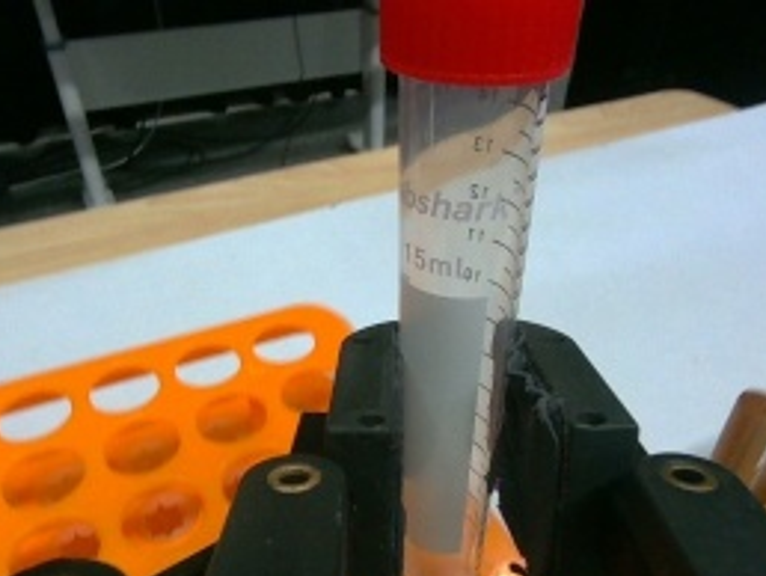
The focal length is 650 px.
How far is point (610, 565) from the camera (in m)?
0.078
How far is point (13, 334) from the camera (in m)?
0.261
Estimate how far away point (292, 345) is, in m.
0.203
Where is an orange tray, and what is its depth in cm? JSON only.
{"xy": [84, 461], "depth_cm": 15.2}
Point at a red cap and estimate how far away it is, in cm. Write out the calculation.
Location: (491, 43)
Edge pixels: (381, 43), (574, 43)
Size in the image = 574 - 381 = 193 px
True size: about 1.9 cm
Distance from the camera = focal length * true size / size in the image = 650 * 1.9 / 193 = 6.4 cm
